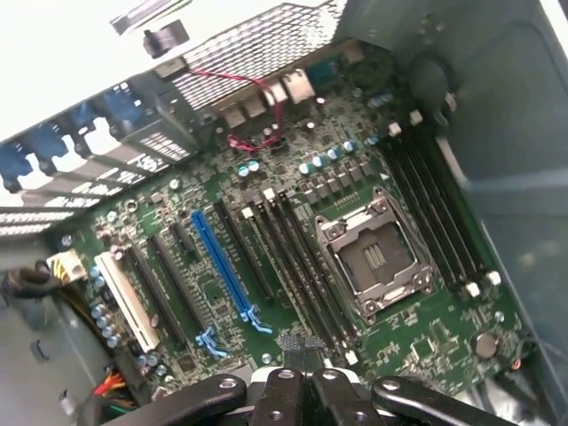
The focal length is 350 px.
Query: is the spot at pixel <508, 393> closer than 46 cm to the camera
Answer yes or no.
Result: Yes
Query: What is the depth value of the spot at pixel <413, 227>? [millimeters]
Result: Around 298 mm
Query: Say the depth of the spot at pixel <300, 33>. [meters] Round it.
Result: Around 0.21 m
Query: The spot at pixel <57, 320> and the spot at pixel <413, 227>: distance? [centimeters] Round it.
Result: Around 29 cm
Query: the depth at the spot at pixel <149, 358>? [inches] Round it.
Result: Around 11 in
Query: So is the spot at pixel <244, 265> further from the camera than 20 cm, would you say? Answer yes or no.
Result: Yes
